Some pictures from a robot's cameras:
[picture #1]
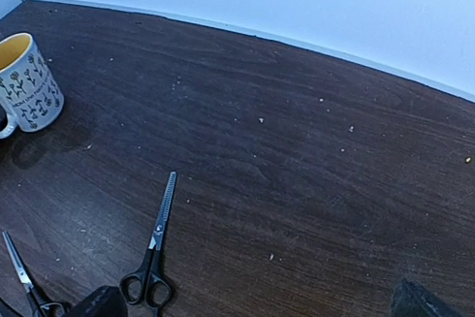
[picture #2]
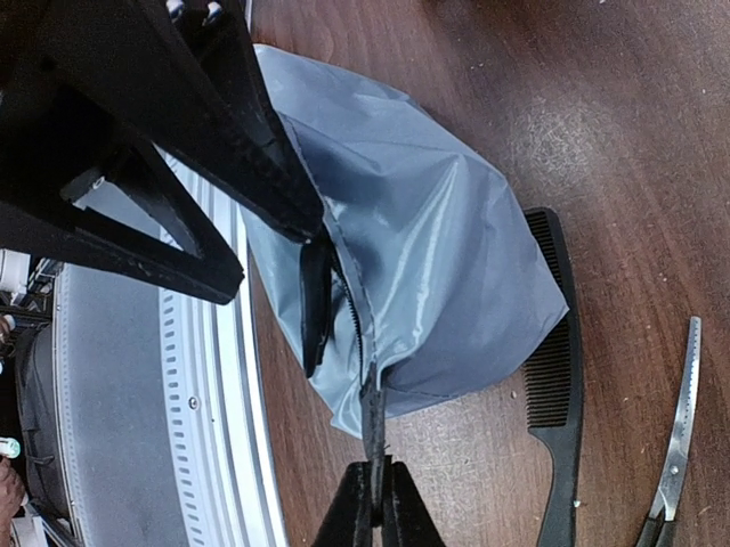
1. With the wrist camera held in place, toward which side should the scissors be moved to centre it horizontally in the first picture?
right
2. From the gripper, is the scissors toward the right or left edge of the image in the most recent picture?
right
